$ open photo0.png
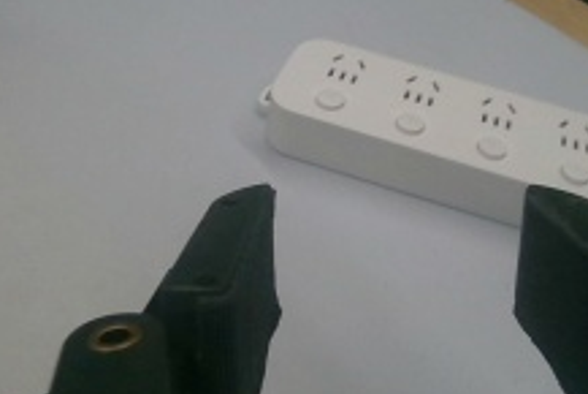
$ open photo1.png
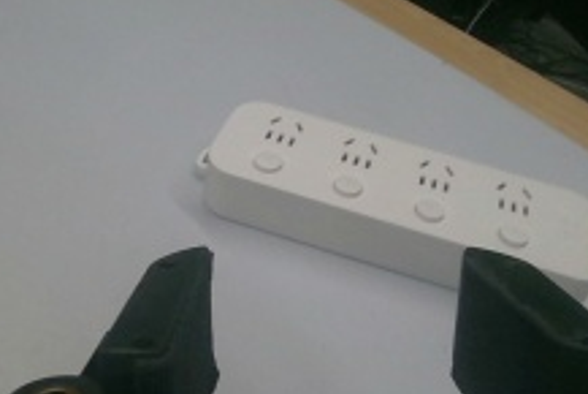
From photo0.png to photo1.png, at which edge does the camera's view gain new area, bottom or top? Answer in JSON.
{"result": "top"}
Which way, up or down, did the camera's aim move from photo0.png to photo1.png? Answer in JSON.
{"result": "up"}
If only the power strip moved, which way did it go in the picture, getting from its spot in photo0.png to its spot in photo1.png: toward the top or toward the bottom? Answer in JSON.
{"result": "toward the bottom"}
